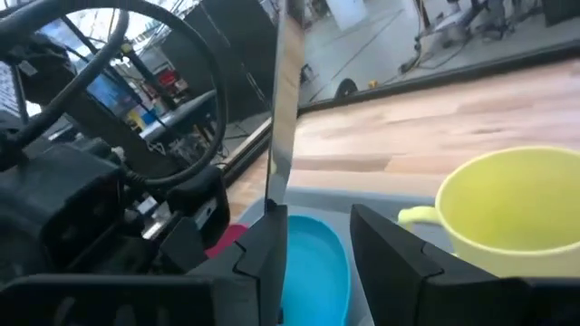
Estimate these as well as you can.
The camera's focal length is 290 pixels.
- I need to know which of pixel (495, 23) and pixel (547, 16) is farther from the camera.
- Pixel (495, 23).
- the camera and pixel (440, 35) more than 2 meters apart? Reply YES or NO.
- YES.
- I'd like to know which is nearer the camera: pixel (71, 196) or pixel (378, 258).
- Pixel (378, 258).
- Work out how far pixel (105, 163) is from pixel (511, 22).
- 3.49 meters.
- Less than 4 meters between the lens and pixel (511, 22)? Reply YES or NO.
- YES.
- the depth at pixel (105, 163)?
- 0.15 meters.
